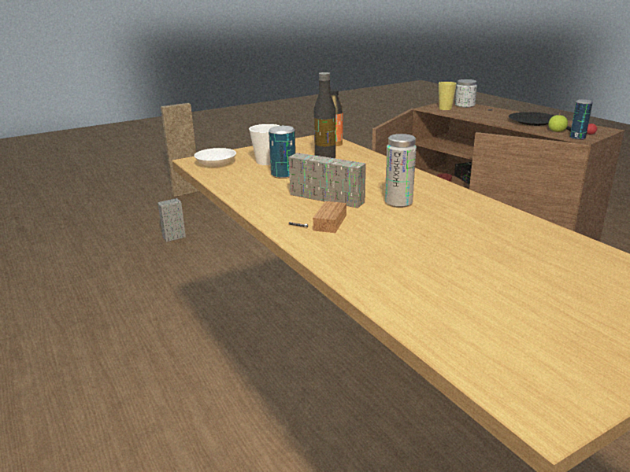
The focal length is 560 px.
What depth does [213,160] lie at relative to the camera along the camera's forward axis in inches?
58.28

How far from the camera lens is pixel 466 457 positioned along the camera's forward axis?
1699mm

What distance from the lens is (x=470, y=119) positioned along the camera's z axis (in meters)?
2.29

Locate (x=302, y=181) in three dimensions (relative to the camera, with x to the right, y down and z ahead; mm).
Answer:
(-28, -126, 1284)

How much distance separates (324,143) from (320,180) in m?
0.30

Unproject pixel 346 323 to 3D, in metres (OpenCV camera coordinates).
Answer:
(0.134, 0.369, 2.354)

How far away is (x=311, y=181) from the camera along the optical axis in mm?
1272

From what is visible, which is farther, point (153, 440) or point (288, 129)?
point (153, 440)

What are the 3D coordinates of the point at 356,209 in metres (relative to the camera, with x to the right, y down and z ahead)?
(0.091, -0.058, 1.232)

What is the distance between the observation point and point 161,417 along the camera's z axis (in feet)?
6.16

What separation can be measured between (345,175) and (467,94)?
4.758 ft

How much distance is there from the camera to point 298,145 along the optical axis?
1.69 meters

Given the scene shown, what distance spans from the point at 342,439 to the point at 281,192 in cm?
88.4

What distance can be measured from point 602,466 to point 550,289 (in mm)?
1063

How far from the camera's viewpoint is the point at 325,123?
1509 mm

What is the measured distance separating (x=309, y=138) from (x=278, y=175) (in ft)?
1.27

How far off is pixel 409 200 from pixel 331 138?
39.2cm

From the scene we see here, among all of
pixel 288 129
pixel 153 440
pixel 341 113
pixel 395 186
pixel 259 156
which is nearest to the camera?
pixel 395 186

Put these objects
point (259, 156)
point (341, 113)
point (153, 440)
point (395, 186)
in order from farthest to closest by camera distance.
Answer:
point (153, 440) → point (341, 113) → point (259, 156) → point (395, 186)

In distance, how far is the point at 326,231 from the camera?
44.38 inches

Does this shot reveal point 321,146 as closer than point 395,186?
No

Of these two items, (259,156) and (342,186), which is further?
(259,156)

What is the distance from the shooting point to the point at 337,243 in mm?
1081
